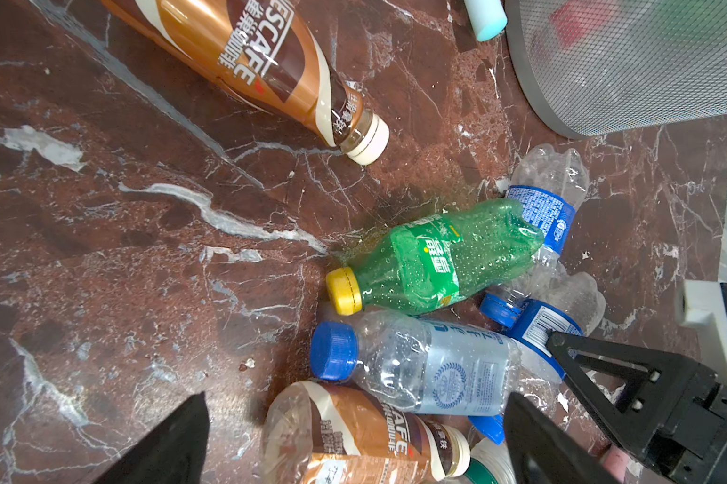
1. Hand placement for shoving the cream-capped NESCAFE bottle at (x=201, y=2) away from the gripper: left or right side of it, from the camera's view?
right
2. If you flipped this picture across its vertical axis, on which side of the blue-capped bottle at (x=430, y=366) would the cream-capped NESCAFE bottle at (x=201, y=2) be: right or left?
right
3. If this photo were converted to a disparity image with closer points shown lighter, which would be lighter, the cream-capped NESCAFE bottle at (x=201, y=2) or the blue-capped bottle at (x=430, y=366)?
the cream-capped NESCAFE bottle
4. Trimming the image upward from its lower edge, which of the blue-capped bottle at (x=430, y=366) or the green bottle at (x=443, y=256) is the last to be trimmed off?
the green bottle
5. If this picture were rotated 90 degrees counterclockwise, which of the green bottle at (x=443, y=256) or the cream-capped NESCAFE bottle at (x=201, y=2) would be further left?
the cream-capped NESCAFE bottle
